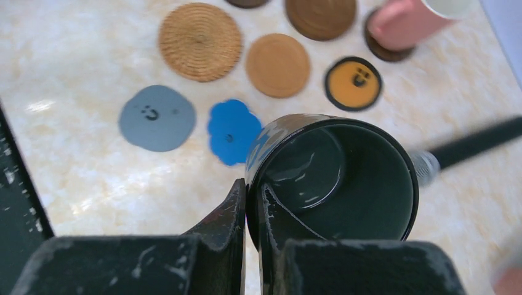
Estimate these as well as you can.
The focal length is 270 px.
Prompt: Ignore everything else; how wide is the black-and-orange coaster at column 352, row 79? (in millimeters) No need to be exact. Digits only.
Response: 80

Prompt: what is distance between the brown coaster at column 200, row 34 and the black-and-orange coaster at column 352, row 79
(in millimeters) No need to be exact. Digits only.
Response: 220

